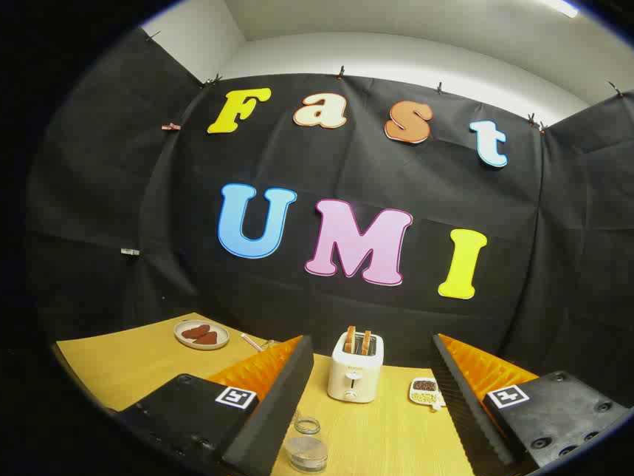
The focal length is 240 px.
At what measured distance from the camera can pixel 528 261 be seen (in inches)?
25.24

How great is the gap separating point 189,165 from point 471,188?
48.23 inches

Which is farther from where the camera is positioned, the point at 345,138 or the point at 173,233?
the point at 173,233

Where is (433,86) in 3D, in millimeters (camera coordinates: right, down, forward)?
(474, -804, 801)

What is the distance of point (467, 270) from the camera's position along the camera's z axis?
27.57 inches

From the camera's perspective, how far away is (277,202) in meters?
0.872

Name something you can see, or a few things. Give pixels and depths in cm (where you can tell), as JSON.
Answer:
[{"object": "plate", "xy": [201, 334], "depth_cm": 72.2}, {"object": "table", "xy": [139, 360]}, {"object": "white toaster", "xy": [355, 369], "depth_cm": 43.0}, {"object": "small clear glass jar", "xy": [306, 446]}]

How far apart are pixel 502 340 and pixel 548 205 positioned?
644 mm

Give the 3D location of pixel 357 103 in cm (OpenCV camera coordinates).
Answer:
(13.1, -63.5, 84.2)

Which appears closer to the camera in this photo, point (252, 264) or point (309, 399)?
point (309, 399)

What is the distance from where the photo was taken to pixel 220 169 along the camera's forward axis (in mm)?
955

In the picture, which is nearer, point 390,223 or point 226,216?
point 390,223

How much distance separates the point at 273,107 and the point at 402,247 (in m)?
0.879

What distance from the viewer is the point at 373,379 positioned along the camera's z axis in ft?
1.388

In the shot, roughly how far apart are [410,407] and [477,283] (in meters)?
0.537

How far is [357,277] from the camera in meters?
0.785

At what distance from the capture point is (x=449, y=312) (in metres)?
0.702

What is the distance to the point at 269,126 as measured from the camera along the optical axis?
922mm
